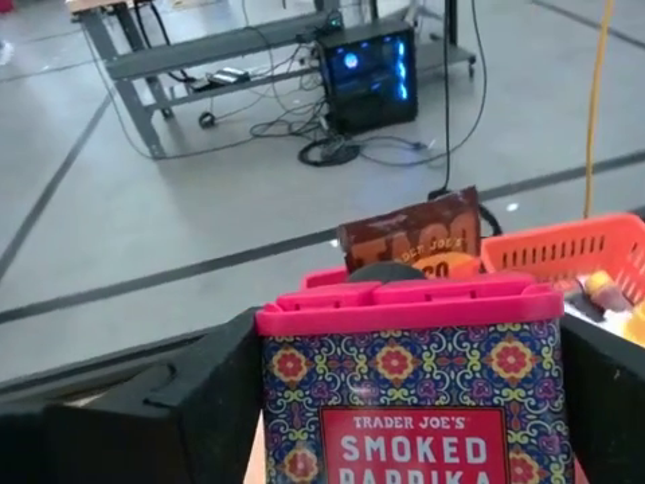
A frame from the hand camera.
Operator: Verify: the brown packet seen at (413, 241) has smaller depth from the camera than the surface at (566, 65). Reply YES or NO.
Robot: YES.
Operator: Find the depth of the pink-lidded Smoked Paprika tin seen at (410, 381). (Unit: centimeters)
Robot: 8.2
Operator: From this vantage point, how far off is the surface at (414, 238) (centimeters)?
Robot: 22.7
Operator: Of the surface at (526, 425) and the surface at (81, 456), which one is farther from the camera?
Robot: surface at (526, 425)
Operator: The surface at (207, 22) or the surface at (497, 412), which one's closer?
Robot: surface at (497, 412)
